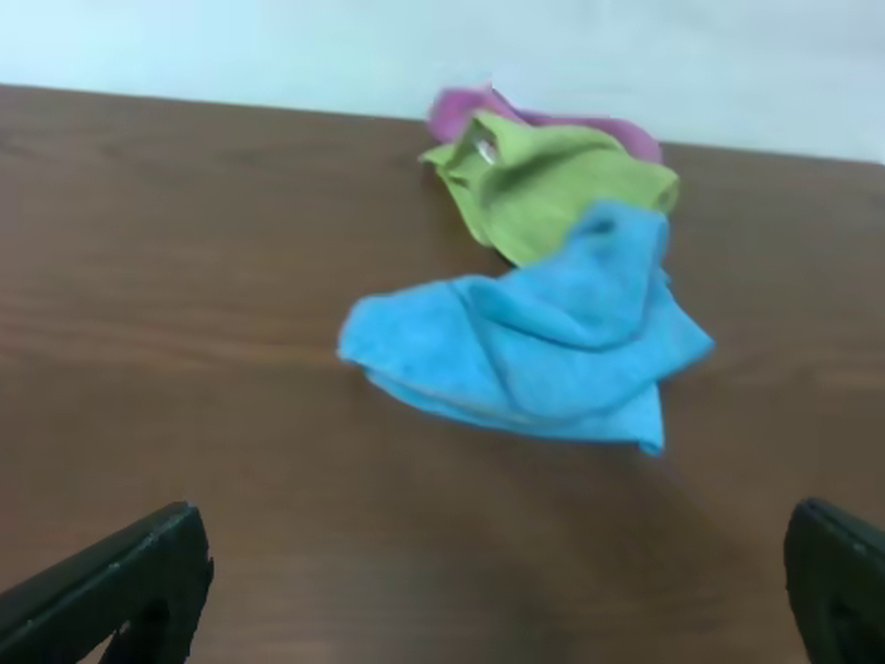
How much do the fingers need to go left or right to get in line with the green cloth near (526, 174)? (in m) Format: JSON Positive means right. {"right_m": 0.025}
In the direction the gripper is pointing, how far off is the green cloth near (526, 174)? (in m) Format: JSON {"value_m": 0.360}
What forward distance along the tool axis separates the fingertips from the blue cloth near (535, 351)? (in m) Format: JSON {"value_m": 0.245}
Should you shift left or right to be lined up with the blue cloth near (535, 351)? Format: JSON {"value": "right"}
